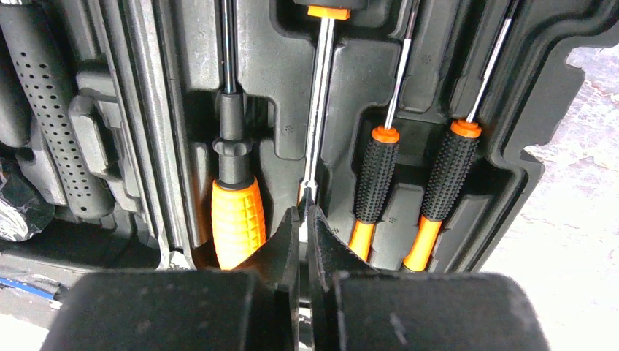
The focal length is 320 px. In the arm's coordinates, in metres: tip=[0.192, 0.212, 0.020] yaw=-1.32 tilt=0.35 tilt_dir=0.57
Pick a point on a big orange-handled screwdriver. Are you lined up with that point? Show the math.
Big orange-handled screwdriver: pixel (458, 148)
Going straight down, the gripper lands at: (305, 210)
Gap right in the picture ≈ 0.061 m
Gap up in the picture ≈ 0.039 m
Picture right, in the arm's axes = (cos(yaw), sin(yaw)) = (cos(-1.32), sin(-1.32)) = (0.248, -0.969)
Picture up, in the arm's axes = (-sin(yaw), cos(yaw)) = (0.969, 0.248)
Move = gap right × picture right + gap up × picture up = 0.061 × (0.248, -0.969) + 0.039 × (0.969, 0.248) = (0.053, -0.049) m
New position = tip + move = (0.192, 0.212) + (0.053, -0.049) = (0.245, 0.163) m
Length of the move = √(0.053² + (-0.049)²) = 0.072 m
Lined up (within 0.02 m)? 0.072 ≥ 0.02, so no
